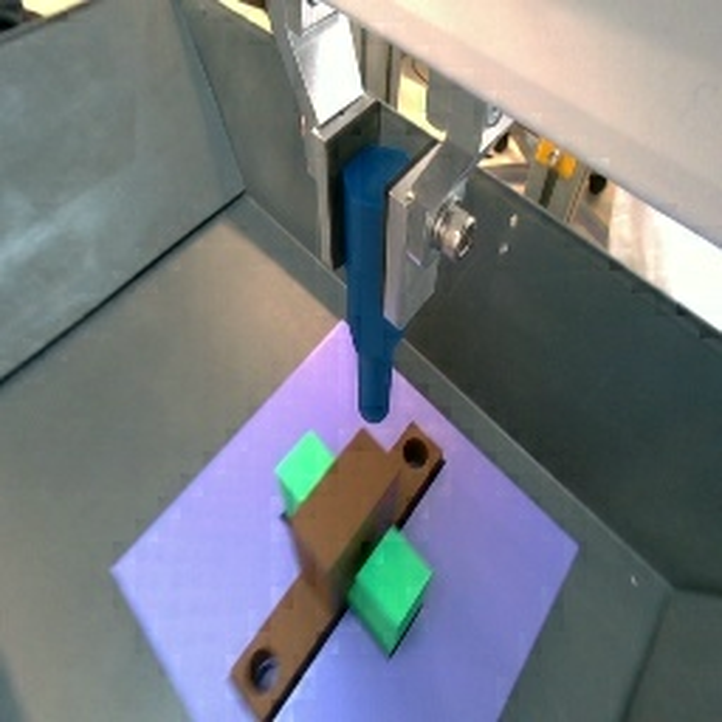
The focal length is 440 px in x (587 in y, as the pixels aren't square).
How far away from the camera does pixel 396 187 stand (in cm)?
12.1

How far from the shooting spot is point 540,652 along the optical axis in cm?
32.6

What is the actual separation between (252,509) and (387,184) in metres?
0.24

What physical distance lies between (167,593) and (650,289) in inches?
14.00

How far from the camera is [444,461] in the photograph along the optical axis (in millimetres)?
337

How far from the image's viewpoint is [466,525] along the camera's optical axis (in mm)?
314

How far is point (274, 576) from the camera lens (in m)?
0.30

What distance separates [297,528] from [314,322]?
0.834 ft

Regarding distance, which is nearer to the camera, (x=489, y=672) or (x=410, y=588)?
(x=410, y=588)

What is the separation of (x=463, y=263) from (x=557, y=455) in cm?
14.9

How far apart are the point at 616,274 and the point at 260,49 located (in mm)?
367

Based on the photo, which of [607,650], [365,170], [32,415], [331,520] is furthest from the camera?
[32,415]

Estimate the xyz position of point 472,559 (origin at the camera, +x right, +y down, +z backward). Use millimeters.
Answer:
(82, 103, -303)

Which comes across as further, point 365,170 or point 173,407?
point 173,407

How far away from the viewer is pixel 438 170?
0.12 meters

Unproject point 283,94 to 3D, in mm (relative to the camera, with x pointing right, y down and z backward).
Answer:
(-71, -204, -447)

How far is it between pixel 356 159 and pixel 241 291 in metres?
0.37

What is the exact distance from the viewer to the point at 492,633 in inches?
11.09

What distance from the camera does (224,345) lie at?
45.3 cm

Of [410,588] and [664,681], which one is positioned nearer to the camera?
[410,588]

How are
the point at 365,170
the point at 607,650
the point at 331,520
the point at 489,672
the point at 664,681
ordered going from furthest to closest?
the point at 607,650, the point at 664,681, the point at 489,672, the point at 331,520, the point at 365,170

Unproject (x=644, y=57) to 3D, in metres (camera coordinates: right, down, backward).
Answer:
(0.038, -0.030, -0.057)

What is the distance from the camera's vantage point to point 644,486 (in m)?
0.34
